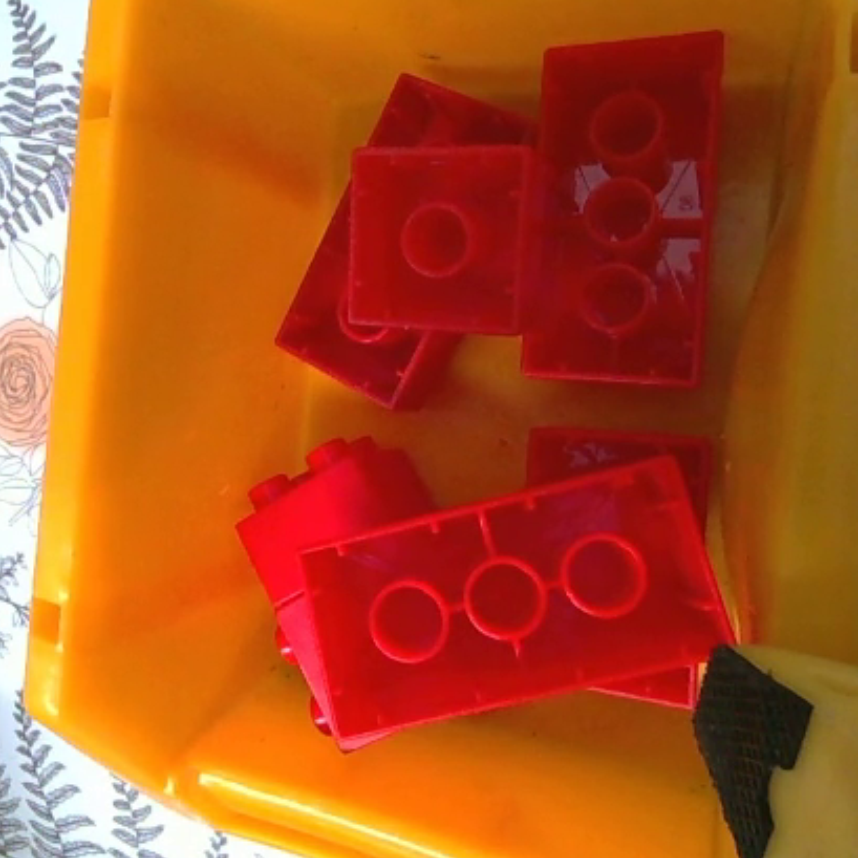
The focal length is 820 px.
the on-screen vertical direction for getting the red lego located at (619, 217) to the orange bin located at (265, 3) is up
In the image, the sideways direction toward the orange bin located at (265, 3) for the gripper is left.
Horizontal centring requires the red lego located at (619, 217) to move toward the left.
